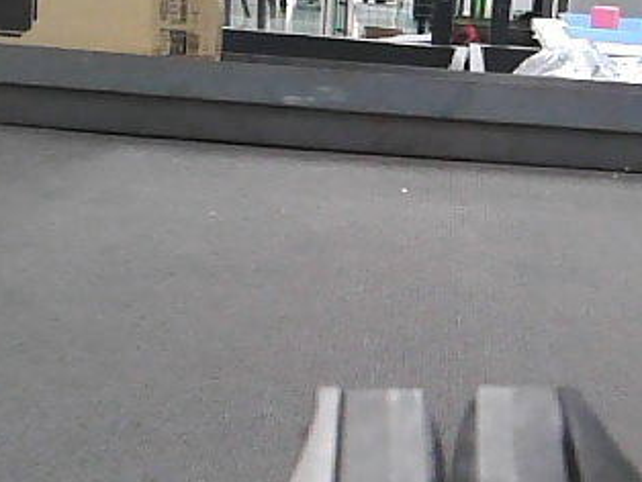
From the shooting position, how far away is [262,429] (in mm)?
480

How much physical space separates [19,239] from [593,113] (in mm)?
513

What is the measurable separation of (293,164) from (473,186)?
0.169m

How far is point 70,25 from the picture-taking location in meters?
0.968

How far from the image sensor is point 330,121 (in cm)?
97.1

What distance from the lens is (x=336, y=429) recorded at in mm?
104

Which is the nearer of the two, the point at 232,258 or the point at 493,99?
the point at 232,258

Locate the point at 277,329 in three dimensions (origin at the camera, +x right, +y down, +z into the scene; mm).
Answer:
(-24, 51, 587)

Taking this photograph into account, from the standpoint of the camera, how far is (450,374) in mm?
539

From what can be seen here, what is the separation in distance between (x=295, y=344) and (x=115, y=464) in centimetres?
14.4

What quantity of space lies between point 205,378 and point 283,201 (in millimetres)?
322

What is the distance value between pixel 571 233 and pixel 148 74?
0.423 metres

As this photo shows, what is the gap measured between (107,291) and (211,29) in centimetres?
57.2

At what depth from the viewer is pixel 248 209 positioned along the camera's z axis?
806mm

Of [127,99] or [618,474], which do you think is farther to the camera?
[127,99]

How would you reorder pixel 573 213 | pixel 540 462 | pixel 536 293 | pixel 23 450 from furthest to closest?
pixel 573 213 > pixel 536 293 > pixel 23 450 > pixel 540 462

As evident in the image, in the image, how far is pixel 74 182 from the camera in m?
0.876

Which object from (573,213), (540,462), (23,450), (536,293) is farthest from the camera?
(573,213)

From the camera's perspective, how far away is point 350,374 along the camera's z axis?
21.15 inches

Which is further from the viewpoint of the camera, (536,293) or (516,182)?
(516,182)

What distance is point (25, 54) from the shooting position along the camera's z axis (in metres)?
0.959

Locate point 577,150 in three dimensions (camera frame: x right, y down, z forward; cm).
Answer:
(24.6, -8.7, 94.9)

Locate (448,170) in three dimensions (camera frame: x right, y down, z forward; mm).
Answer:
(119, -66, 937)
